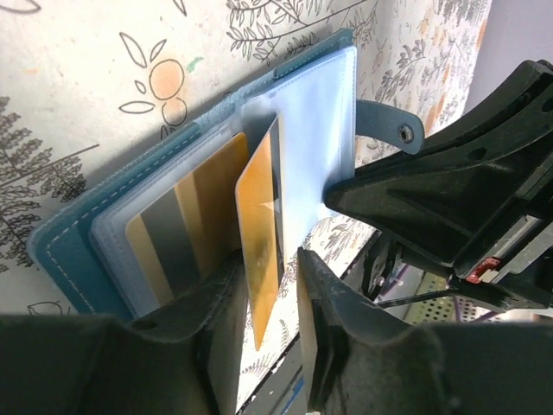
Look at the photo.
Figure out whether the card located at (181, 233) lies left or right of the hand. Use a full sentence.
Relative to the end effector, the card located at (181, 233) falls on the left.
